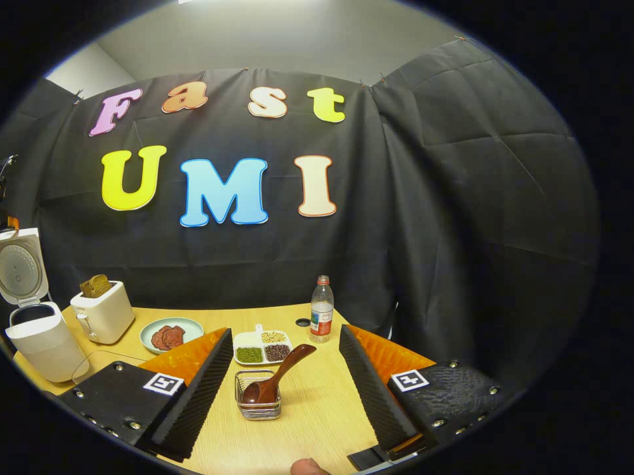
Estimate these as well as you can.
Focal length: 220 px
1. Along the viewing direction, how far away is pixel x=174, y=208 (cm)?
Looks like 69.1cm.
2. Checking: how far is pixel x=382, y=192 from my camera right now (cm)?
Somewhere near 89.1cm.
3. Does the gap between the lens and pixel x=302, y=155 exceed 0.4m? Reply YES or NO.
YES
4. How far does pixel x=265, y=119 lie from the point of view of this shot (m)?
The depth is 0.807m.
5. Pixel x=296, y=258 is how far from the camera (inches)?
The depth is 34.4in.
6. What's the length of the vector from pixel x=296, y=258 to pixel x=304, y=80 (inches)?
They're about 43.7in apart.
